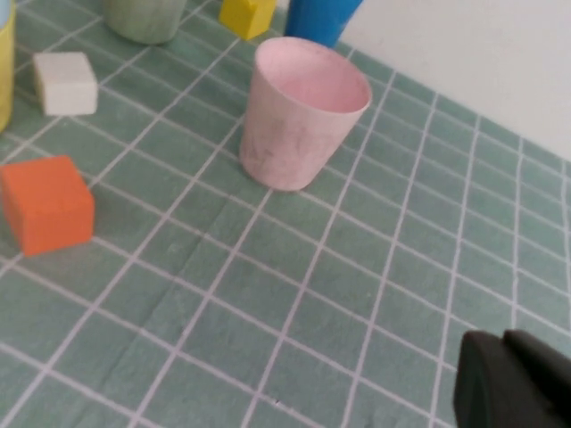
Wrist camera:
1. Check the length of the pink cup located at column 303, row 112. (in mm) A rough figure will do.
102
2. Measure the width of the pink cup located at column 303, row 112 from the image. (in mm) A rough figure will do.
71
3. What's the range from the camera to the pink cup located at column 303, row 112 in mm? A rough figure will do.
321
